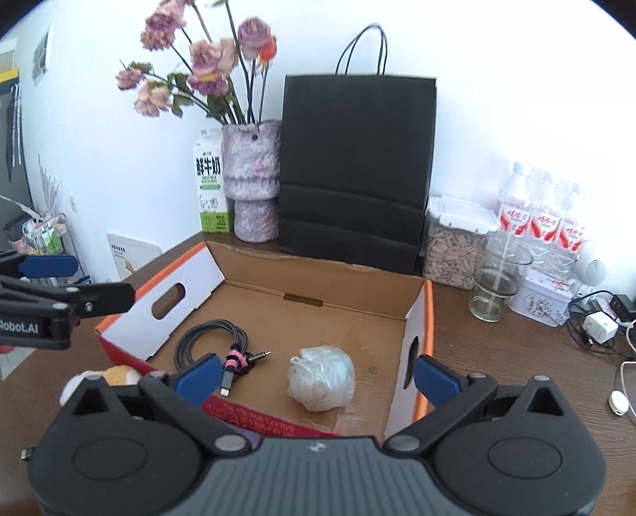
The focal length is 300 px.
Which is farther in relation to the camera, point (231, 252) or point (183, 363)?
point (231, 252)

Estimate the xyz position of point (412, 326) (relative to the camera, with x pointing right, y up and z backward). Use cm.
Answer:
(10.9, -4.6, -33.3)

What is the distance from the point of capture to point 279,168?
0.514m

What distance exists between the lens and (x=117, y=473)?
0.038m

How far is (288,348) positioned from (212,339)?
0.097 meters

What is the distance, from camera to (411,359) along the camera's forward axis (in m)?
0.293

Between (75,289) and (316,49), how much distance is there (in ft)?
1.845

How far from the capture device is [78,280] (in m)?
1.334

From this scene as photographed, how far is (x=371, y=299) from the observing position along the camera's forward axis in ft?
1.267

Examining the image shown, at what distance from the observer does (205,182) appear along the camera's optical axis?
0.570 m

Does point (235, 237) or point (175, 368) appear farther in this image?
point (235, 237)

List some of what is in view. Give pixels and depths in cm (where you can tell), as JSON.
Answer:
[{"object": "seed jar", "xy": [452, 242], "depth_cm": 42.0}, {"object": "coiled black braided cable", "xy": [210, 343]}, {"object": "crumpled clear plastic bag", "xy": [321, 377]}, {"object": "open cardboard box", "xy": [326, 269], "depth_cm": 38.3}, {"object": "glass", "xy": [496, 278]}]

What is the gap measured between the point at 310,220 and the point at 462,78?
376mm

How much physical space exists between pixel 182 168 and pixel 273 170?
0.369 meters

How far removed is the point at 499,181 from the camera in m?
0.429

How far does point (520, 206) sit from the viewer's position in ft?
1.271

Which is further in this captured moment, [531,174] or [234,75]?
[234,75]

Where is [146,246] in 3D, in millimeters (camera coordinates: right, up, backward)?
(-636, 148, -950)
